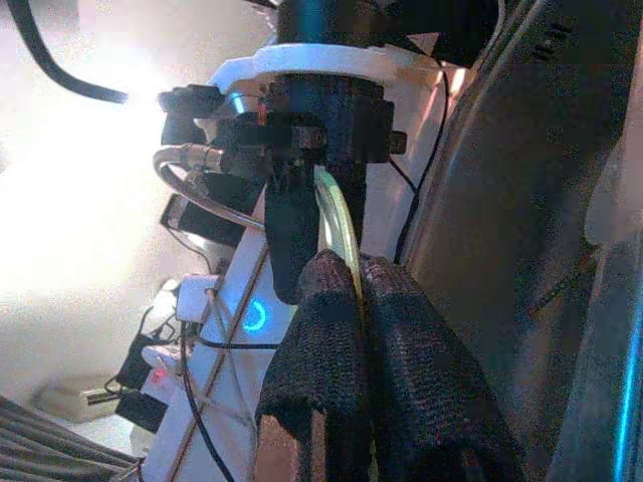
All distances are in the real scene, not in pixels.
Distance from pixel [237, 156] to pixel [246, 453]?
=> I'd say 0.475 m.
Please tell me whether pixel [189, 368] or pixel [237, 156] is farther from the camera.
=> The more distant is pixel [189, 368].
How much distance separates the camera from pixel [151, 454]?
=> Depth: 0.526 m.
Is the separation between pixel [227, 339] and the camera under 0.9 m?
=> Yes
